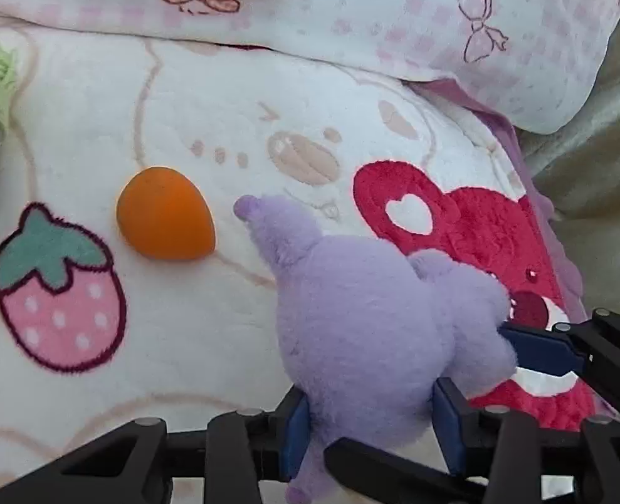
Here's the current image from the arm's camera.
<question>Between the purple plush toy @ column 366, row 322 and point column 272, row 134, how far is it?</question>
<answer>18.1 centimeters</answer>
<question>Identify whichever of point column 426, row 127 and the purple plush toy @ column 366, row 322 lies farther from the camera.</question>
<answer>Point column 426, row 127</answer>
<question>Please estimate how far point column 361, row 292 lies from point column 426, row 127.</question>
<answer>25.6 centimeters</answer>
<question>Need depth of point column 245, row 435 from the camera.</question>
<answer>8.8 centimeters</answer>
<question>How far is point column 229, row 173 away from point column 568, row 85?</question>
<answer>36.1 centimeters</answer>
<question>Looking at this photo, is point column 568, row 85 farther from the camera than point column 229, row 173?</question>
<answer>Yes</answer>
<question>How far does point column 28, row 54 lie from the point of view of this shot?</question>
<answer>21.9 centimeters</answer>
